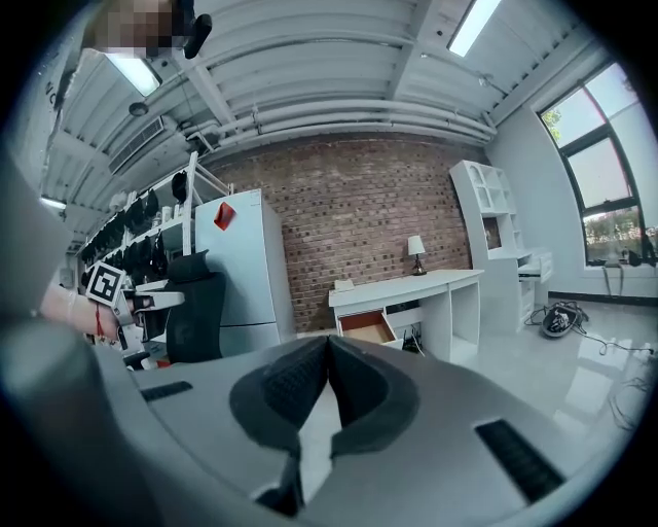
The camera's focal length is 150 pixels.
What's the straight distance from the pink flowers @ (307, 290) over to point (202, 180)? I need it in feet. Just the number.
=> Pink flowers not visible
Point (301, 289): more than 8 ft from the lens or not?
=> No
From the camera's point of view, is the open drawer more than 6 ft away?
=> No
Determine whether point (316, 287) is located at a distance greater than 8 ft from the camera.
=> No
